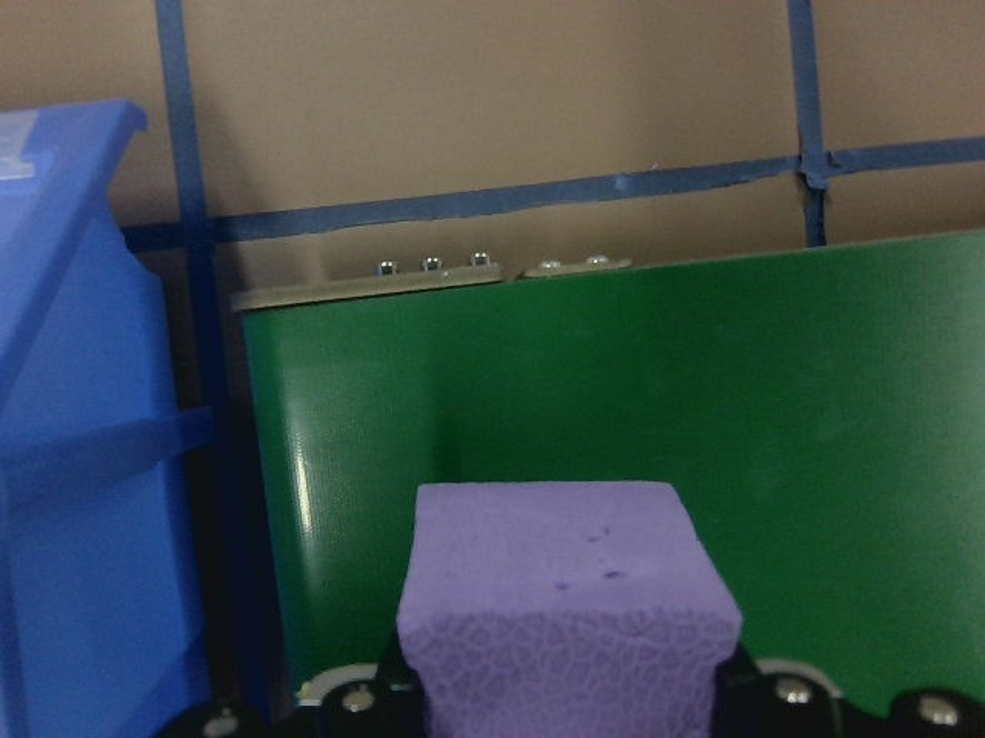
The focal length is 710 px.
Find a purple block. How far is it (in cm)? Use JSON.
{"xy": [570, 611], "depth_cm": 12.1}
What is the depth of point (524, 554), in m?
0.137
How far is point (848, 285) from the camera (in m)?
0.213
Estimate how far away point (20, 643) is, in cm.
14.8
